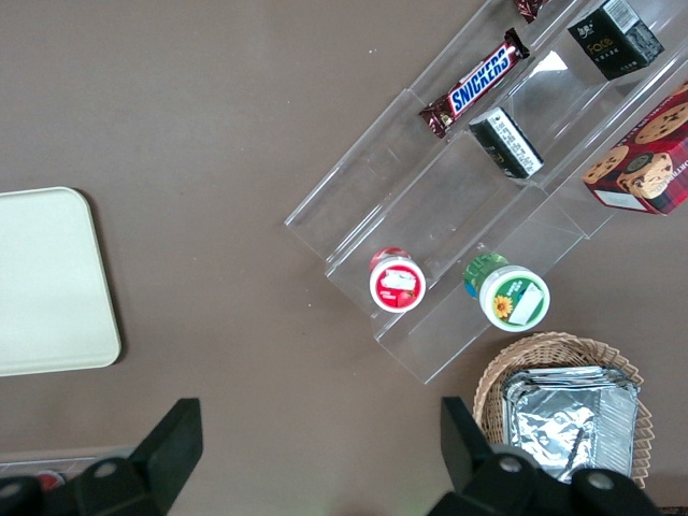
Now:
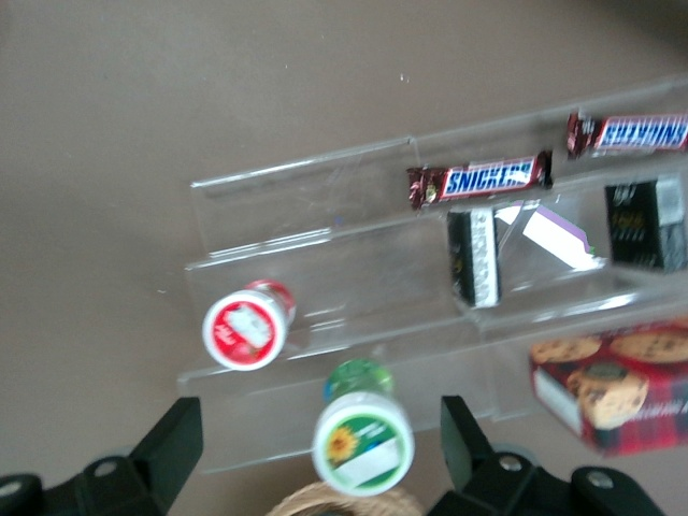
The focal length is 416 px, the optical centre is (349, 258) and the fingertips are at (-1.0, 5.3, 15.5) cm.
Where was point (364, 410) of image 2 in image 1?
[503, 279]
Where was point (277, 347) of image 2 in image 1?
[423, 281]
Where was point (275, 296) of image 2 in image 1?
[397, 254]
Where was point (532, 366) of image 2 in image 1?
[591, 188]
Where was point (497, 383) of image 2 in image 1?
[574, 214]
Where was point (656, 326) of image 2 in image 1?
[661, 105]
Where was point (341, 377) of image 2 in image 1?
[473, 274]
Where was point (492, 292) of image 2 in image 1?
[534, 159]
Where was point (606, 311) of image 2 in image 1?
[622, 116]
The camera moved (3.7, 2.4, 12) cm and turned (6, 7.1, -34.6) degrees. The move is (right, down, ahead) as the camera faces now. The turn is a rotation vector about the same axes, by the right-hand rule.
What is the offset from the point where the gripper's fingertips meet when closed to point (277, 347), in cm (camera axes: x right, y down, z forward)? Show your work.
Same point in image 1: (423, 281)
Lens distortion: small
Corrected for the turn = (423, 281) rotated by (-6, -7.1, 34.6) degrees = (335, 345)
Disparity in x = 335 - 277 = 58 px
Pixels from centre = 335 - 349 = -14 px
Depth = (focal length · move right - pixels from centre · move ahead) / disparity = (416 · 3.7 - (-14) · 12) / 58 = (1539.2 - (-168)) / 58 = 1707.2 / 58 = 29.4 cm
Right of the camera = (x - centre x) · depth / focal length = (277 - 349) · 29.4 / 416 = -5.1 cm
Down from the camera = (y - centre y) · depth / focal length = (347 - 258) · 29.4 / 416 = 6.3 cm
From the fingertips = (right, down, depth) - fingertips = (-5.1, 6.3, 29.4) - (-1.0, 5.3, 15.5) = (-4.1, 1.0, 13.9) cm
Between the fingers? no
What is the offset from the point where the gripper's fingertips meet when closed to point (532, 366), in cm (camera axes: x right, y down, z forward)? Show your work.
Same point in image 1: (591, 188)
Lens distortion: small, but the shift is too small to rely on once the turn is undone
Estimated depth ≈ 30.2 cm
Right of the camera ≈ 13.5 cm
Down from the camera ≈ 7.9 cm
From the fingertips = (right, down, depth) - fingertips = (13.5, 7.9, 30.2) - (-1.0, 5.3, 15.5) = (14.5, 2.6, 14.7) cm
Between the fingers? no
